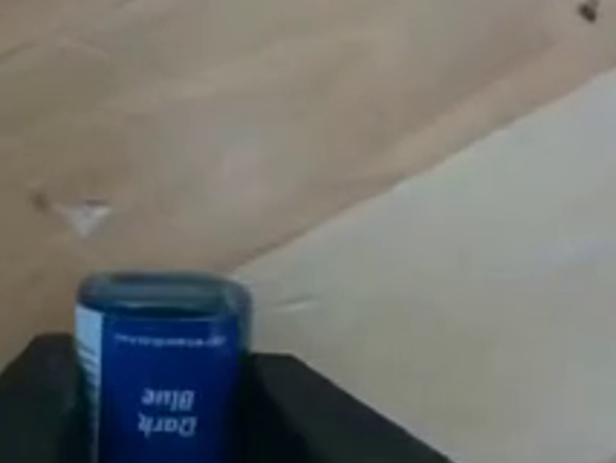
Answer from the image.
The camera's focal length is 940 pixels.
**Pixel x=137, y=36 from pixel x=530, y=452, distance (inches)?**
2.8 inches.

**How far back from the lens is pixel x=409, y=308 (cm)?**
12.0 centimeters.

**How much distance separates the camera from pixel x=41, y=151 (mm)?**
105 millimeters.

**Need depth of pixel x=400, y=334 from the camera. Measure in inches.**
4.7 inches.

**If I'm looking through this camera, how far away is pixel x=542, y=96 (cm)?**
12.1 centimeters.

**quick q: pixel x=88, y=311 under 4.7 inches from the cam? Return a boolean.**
True

